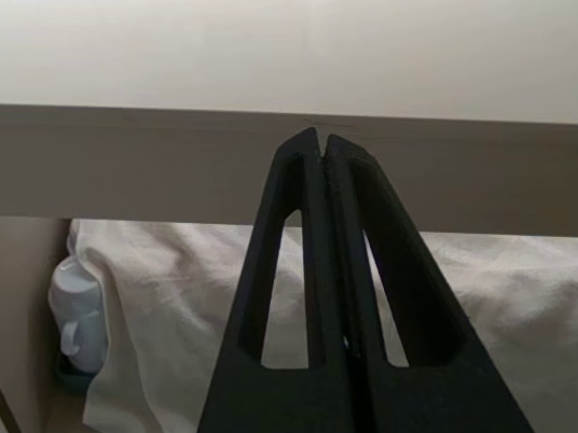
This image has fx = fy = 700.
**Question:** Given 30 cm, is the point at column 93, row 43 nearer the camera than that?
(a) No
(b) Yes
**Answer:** (a) No

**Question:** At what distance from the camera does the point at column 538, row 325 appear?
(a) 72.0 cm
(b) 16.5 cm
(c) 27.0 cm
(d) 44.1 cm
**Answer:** (a) 72.0 cm

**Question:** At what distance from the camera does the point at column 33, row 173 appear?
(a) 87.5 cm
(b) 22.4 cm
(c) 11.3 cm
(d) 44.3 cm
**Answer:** (d) 44.3 cm

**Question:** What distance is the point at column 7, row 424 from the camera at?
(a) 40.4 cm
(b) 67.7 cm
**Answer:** (b) 67.7 cm

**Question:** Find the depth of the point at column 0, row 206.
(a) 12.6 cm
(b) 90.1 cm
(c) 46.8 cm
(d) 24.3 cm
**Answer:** (c) 46.8 cm

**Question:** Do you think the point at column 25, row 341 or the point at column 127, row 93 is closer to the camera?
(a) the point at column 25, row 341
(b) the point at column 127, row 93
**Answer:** (b) the point at column 127, row 93

